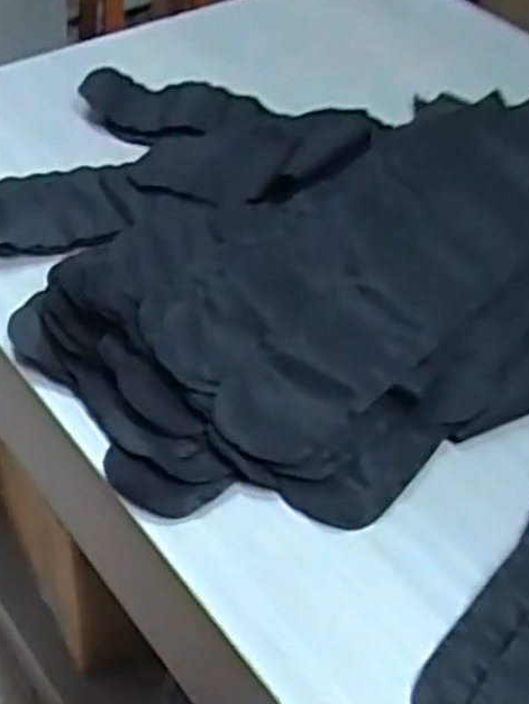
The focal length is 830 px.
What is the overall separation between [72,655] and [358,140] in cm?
62.9

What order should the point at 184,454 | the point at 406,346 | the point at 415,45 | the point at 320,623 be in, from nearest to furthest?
the point at 320,623
the point at 184,454
the point at 406,346
the point at 415,45

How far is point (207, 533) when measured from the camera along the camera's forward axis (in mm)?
421

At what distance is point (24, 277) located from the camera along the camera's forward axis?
0.524 m

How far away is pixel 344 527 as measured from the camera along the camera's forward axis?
436mm

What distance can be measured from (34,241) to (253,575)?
0.272 m

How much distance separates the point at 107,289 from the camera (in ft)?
1.597

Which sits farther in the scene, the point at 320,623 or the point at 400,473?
the point at 400,473

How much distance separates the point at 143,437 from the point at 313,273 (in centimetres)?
14.4

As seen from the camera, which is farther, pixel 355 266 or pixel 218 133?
pixel 218 133

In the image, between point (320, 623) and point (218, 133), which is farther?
point (218, 133)

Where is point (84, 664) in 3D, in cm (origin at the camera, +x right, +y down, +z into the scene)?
(-19.9, 34.9, 87.8)

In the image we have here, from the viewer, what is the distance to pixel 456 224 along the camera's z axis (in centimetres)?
53.5

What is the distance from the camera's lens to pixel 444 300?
511mm

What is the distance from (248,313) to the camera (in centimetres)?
48.3

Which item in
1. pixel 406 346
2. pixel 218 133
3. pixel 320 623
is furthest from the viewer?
pixel 218 133

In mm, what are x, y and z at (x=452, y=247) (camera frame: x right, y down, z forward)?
(109, -60, 526)

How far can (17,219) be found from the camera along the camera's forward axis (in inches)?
21.77

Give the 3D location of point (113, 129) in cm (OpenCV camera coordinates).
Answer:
(-11.7, -16.9, 64.9)

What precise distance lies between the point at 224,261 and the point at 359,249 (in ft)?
0.265

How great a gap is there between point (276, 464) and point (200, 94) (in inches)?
13.97

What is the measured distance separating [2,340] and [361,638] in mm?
267

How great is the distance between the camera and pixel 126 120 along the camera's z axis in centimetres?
65.7
